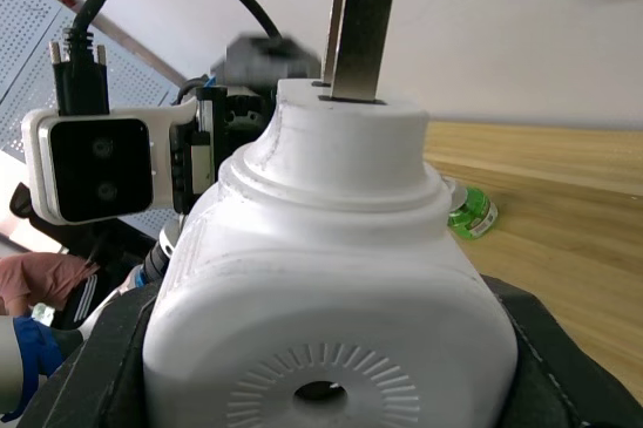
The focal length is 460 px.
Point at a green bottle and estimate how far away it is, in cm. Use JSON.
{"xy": [472, 217], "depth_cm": 42.4}
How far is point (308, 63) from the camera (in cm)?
19.8
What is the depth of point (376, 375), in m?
0.068
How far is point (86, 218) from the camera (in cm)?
18.3
